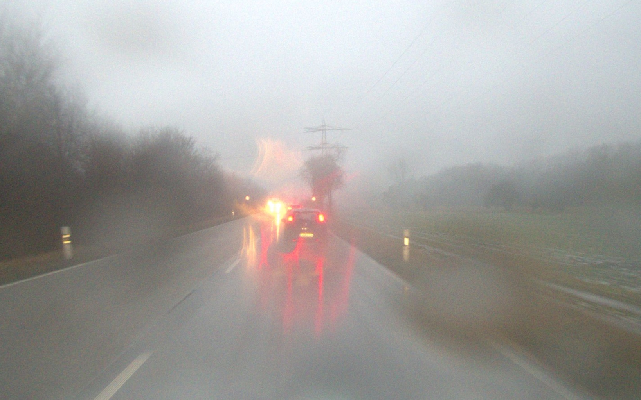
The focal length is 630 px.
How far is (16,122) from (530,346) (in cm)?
2019

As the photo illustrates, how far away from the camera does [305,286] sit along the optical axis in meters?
22.6

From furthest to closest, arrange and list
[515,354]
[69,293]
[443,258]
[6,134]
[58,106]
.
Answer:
[58,106] → [6,134] → [443,258] → [69,293] → [515,354]

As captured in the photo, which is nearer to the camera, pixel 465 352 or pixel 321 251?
pixel 465 352

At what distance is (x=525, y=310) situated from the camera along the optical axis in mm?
9319

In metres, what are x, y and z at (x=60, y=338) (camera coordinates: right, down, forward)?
(-2.98, 1.51, 7.19)

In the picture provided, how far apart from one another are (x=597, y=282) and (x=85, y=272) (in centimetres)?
1654

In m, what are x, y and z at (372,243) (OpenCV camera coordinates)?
(1.44, 1.16, 17.52)

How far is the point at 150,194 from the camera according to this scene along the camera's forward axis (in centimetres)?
4313

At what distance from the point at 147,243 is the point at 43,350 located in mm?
18165

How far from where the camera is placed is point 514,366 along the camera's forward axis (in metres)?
6.13

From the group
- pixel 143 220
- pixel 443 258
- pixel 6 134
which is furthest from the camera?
pixel 143 220

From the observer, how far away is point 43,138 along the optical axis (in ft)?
75.8

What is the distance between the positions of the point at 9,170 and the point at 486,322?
1839 centimetres

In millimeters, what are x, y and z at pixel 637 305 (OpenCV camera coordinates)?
(8818, 2803, 17710)

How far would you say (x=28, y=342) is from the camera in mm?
6917

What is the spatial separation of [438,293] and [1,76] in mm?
17833

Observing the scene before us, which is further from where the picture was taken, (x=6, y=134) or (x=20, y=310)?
(x=6, y=134)

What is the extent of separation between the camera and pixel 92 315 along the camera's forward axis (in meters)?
8.71

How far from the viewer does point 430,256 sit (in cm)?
1742

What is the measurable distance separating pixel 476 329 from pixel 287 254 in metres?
14.7

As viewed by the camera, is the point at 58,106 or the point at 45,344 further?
the point at 58,106

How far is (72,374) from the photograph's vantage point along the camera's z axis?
5.78 m
